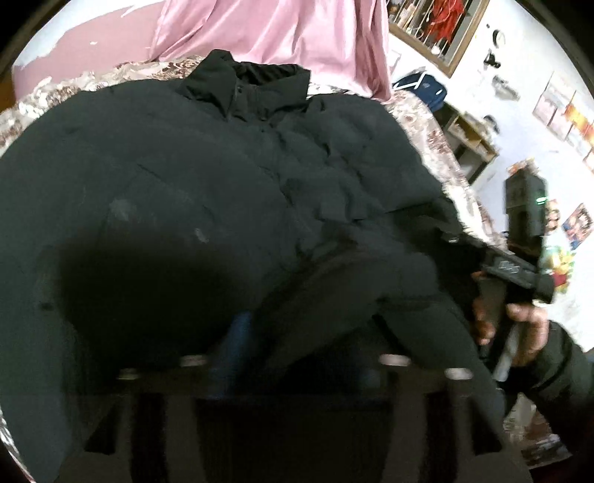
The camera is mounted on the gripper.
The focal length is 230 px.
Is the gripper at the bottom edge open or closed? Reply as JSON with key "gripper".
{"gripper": "open"}

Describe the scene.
A large dark jacket is spread out on a bed with a patterned cover, with a pink cloth hanging behind it. On the right, a hand holds a black handheld device. Papers are stuck to the pale wall, and a wood-framed recess holds assorted items.

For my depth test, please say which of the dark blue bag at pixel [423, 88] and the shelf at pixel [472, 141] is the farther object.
The shelf.

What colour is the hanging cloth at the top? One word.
Pink

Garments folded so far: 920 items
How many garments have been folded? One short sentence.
920 items have been folded so far.

